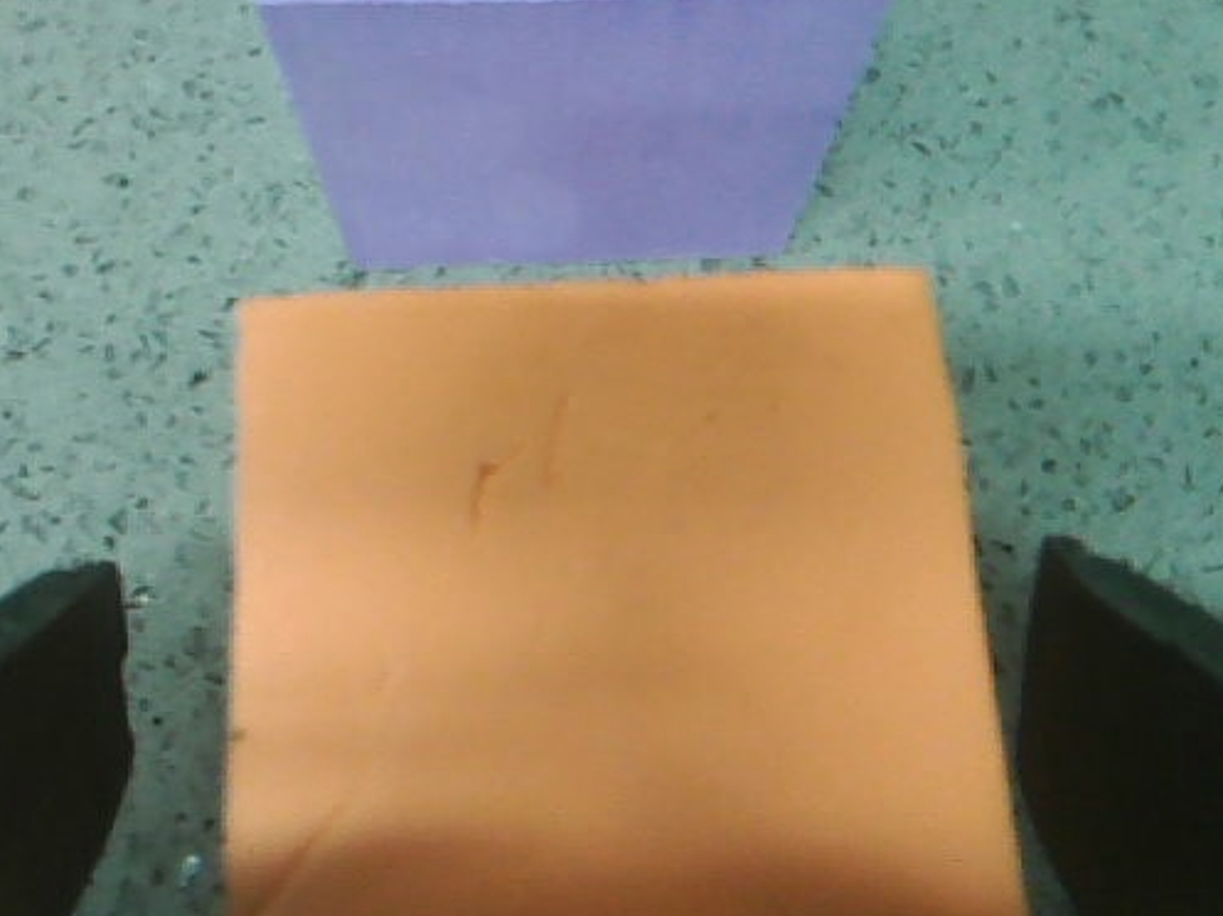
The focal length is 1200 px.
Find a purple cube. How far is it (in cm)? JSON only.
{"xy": [564, 40], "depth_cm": 11.8}
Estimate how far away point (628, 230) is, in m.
0.16
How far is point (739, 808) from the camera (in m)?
0.09
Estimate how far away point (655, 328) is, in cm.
10.3
